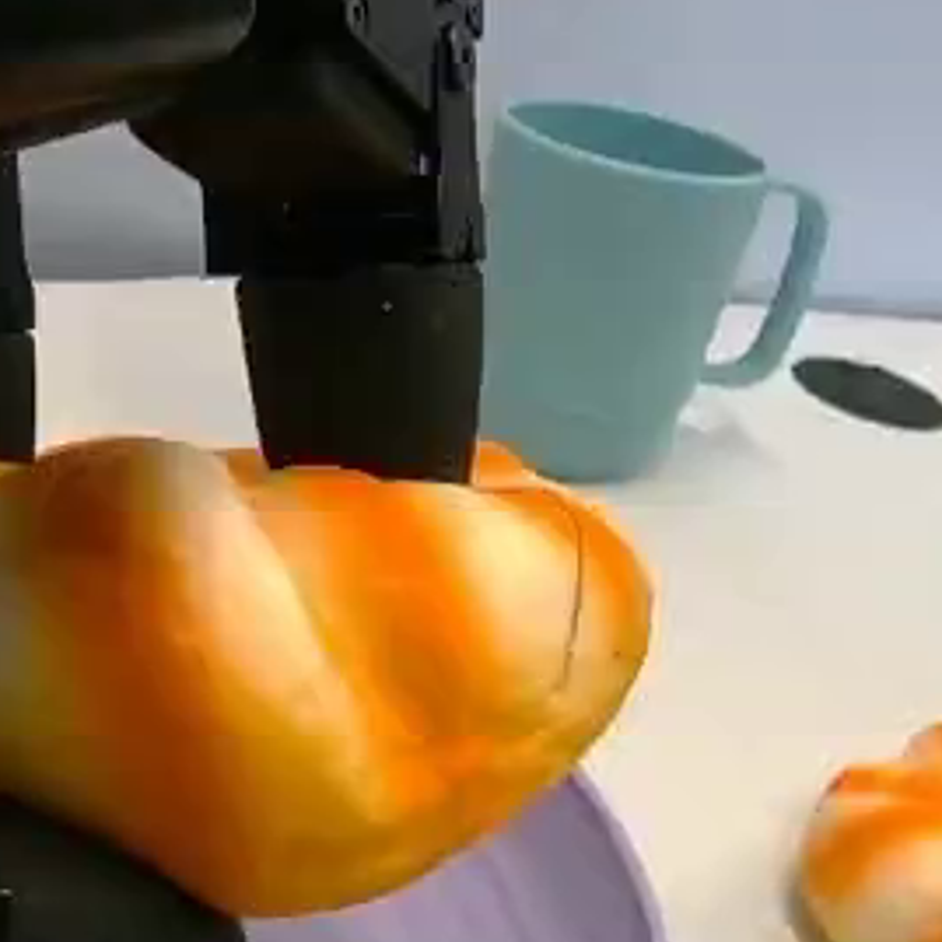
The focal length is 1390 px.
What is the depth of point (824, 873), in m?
0.23
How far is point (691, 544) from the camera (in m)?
0.34
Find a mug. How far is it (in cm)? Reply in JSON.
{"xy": [625, 208], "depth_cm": 31.9}
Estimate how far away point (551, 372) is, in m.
0.35
